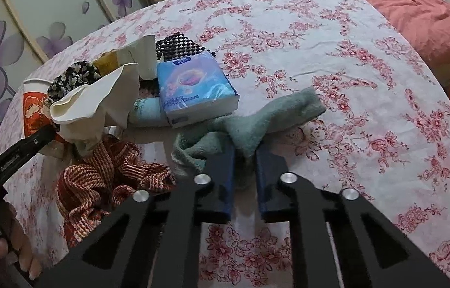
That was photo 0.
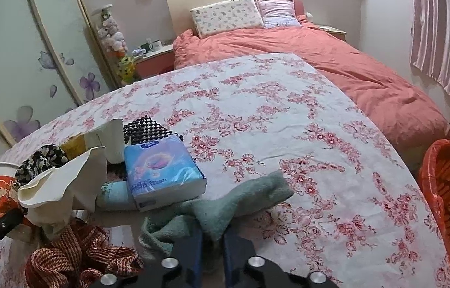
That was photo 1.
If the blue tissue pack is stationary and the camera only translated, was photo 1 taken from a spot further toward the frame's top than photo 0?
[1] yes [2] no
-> 1
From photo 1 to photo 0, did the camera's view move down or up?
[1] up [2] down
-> 2
